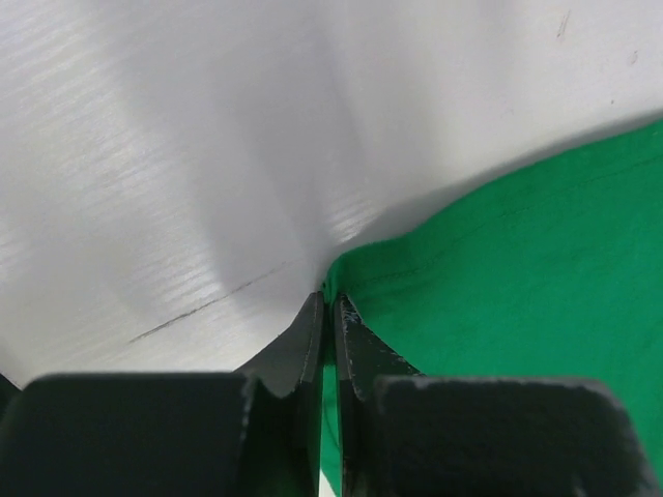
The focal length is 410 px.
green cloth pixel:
(518, 269)
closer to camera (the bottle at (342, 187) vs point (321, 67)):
not found
